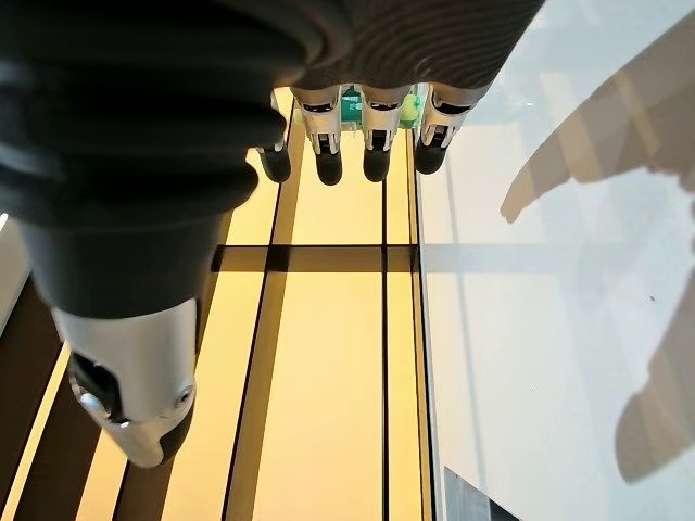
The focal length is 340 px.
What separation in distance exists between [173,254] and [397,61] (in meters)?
0.07

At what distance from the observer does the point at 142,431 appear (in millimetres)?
79

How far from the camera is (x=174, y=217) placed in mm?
60

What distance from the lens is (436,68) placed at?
8.4 centimetres

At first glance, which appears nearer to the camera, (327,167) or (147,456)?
(147,456)

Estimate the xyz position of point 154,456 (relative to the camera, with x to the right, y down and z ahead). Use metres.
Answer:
(-0.043, 0.044, 0.085)

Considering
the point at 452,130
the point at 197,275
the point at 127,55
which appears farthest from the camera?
the point at 452,130

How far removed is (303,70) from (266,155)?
147mm

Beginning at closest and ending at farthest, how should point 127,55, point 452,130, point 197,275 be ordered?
point 127,55, point 197,275, point 452,130

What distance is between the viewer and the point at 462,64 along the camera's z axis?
8.3 centimetres

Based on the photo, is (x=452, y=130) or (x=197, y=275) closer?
(x=197, y=275)

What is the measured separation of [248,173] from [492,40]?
63 millimetres

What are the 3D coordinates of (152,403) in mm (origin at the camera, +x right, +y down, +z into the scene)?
(-39, 28, 76)

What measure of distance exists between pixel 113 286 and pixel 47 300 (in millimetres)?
15

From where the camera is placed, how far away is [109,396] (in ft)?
0.24

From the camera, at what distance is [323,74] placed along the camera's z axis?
8.9cm

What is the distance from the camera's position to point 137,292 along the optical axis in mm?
63

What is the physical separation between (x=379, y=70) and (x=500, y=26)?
0.088 feet

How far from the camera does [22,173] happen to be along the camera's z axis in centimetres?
5.1

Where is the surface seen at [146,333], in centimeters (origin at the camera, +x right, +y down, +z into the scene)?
(-3.7, 1.1, 6.8)

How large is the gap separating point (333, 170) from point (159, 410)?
15.3 centimetres

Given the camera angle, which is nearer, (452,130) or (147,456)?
(147,456)

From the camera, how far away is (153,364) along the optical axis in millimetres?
72
